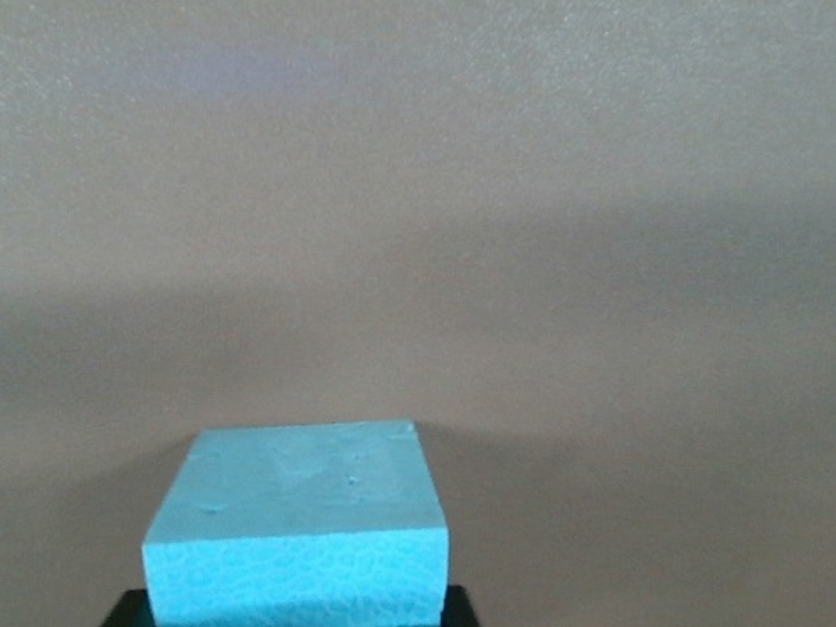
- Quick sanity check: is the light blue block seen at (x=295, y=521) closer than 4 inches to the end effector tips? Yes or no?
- Yes.
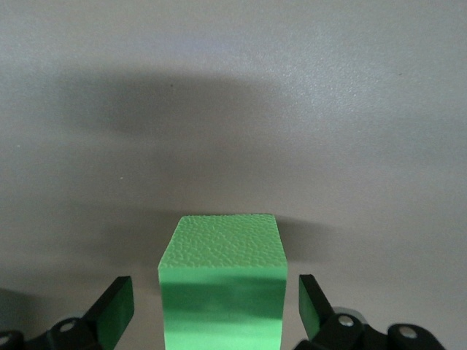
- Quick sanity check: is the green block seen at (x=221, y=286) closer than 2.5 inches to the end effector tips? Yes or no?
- Yes.
